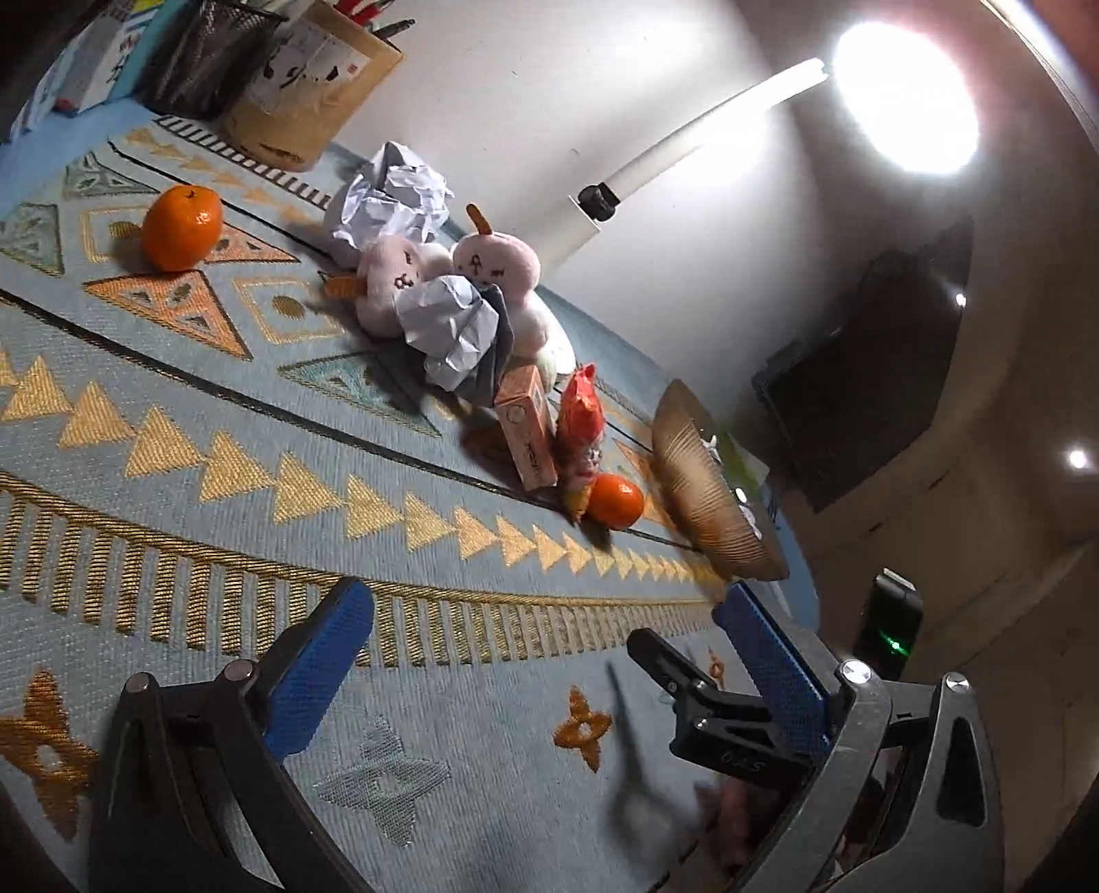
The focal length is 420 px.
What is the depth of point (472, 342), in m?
0.19
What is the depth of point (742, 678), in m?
0.34
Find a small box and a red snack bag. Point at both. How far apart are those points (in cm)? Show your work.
Small box: pixel (520, 398), depth ~ 20.3 cm
Red snack bag: pixel (578, 454), depth ~ 23.6 cm
Difference in the image plane ~ 4.0 cm
Depth difference = 23.6 - 20.3 = 3.3 cm
Total distance = sqrt(difference in the image plane**2 + depth difference**2) = sqrt(4.0**2 + 3.3**2) = 5.2 cm
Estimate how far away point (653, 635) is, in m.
0.20
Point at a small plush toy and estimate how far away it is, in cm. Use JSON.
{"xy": [490, 258], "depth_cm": 19.4}
